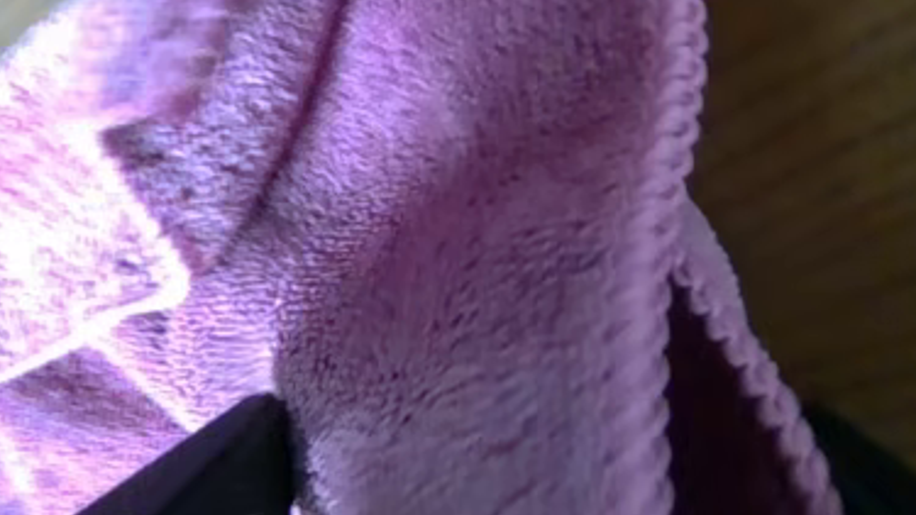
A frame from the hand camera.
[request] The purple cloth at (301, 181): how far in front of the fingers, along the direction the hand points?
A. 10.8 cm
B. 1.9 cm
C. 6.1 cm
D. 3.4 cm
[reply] D.
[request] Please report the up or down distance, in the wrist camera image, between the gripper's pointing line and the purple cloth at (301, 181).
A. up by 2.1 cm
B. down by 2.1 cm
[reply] A.
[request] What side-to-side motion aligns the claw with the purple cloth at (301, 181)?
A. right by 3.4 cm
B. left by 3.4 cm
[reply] B.
